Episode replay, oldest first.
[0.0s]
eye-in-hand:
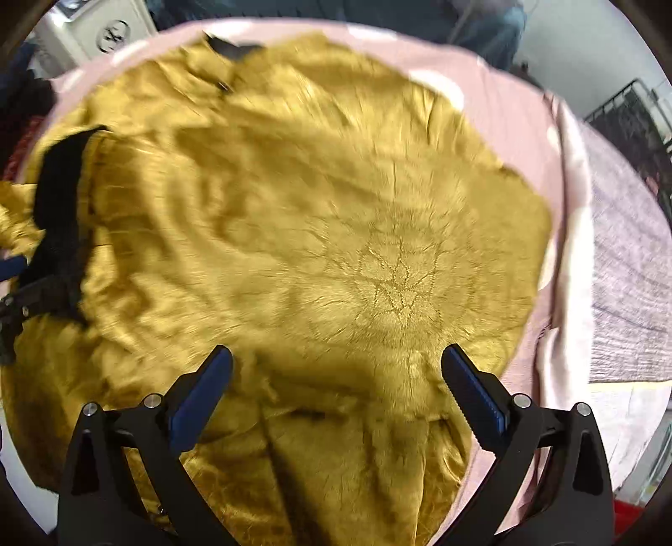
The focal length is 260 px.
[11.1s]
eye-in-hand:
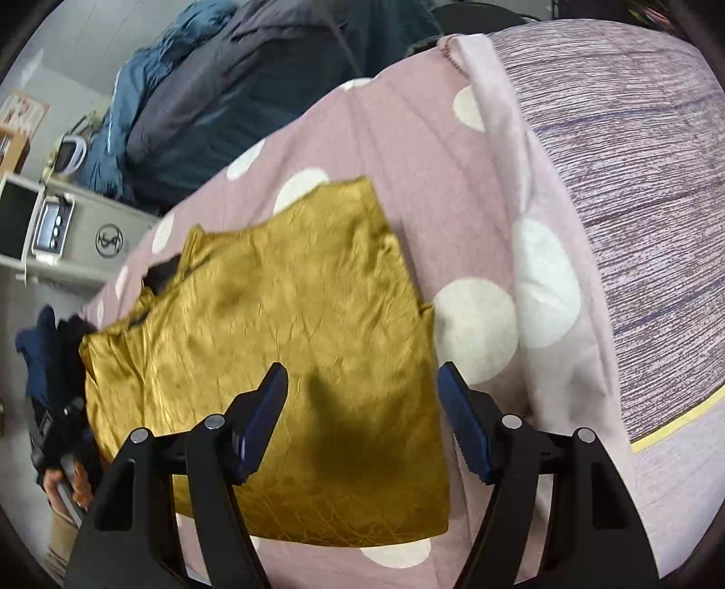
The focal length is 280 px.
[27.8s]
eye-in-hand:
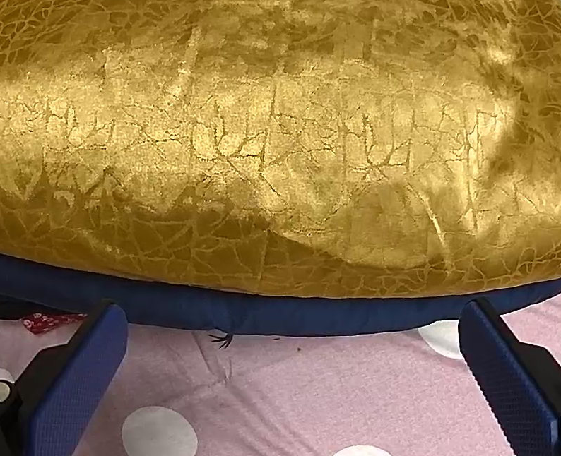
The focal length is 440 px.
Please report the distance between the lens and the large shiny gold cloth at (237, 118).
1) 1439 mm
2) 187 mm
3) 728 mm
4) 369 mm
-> 2
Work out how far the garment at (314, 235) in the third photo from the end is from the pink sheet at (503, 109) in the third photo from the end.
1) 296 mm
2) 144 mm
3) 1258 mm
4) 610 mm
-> 1
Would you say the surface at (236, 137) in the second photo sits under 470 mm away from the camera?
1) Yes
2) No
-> 2
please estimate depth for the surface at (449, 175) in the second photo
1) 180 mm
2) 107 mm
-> 1
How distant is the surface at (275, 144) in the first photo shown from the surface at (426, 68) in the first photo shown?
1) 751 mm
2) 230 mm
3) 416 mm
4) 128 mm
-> 2
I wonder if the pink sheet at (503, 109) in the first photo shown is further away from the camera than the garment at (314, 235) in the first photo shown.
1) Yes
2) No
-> 1
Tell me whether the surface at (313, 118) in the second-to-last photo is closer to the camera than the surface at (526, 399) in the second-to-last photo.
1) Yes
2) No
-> 2
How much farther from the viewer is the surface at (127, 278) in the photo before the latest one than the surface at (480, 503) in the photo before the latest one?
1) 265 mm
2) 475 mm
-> 1
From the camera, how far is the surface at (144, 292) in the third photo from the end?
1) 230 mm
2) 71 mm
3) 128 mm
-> 3
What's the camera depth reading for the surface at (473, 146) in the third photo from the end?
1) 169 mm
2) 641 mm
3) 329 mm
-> 1
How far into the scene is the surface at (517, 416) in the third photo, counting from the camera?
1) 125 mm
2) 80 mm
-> 2
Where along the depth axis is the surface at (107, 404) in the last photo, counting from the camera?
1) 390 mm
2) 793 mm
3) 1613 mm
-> 1
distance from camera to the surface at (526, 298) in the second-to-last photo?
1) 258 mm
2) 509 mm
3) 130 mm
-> 3
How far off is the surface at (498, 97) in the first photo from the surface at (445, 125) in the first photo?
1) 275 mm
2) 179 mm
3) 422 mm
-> 2
